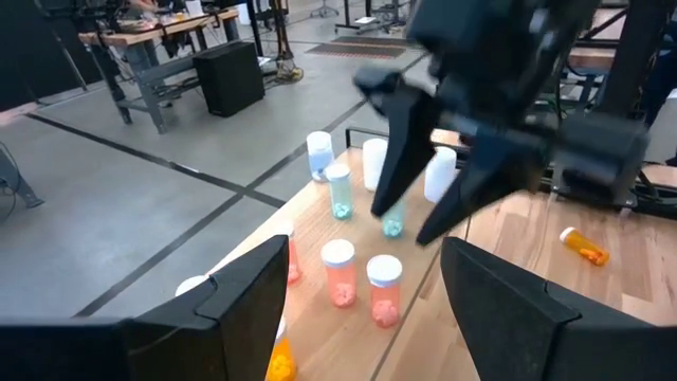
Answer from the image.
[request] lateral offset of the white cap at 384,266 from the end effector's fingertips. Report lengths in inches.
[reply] 0.9in to the right
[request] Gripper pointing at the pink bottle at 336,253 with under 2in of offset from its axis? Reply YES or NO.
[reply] NO
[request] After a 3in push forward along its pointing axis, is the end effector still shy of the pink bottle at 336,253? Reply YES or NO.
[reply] YES
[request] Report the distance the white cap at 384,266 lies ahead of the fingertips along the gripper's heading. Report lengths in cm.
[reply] 12.8cm
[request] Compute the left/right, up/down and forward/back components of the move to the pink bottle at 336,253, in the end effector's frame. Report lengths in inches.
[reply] 0.5in to the left / 3.3in down / 5.8in forward
